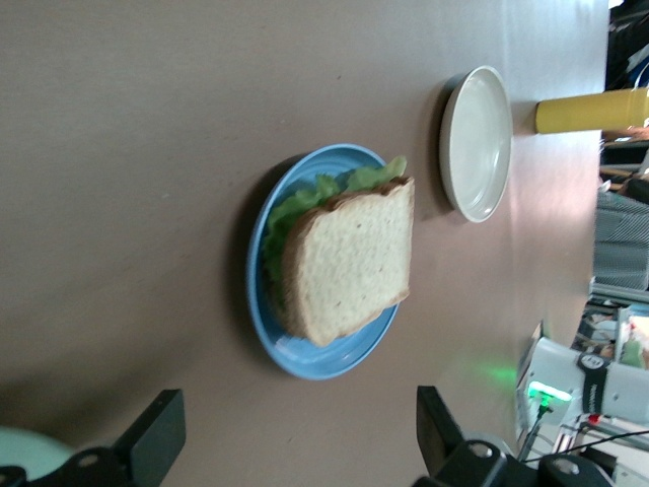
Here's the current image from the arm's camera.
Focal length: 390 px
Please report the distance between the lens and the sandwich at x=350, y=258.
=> 31.4 cm.
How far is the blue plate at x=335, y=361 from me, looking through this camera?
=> 36.6 cm.
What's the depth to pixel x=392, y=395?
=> 48.5 cm.
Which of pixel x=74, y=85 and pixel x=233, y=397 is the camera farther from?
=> Pixel x=233, y=397.
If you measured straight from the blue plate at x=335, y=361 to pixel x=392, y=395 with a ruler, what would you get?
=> 15.9 cm.
